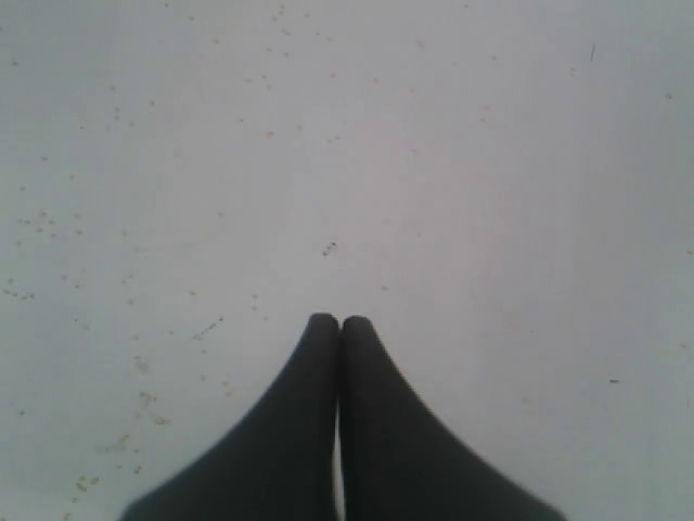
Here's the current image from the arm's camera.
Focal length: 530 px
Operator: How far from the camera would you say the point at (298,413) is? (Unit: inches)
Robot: 3.1 inches
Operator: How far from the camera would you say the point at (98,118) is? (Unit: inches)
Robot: 9.9 inches
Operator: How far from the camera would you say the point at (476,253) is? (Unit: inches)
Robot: 10.1 inches
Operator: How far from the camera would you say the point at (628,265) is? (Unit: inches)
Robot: 10.3 inches
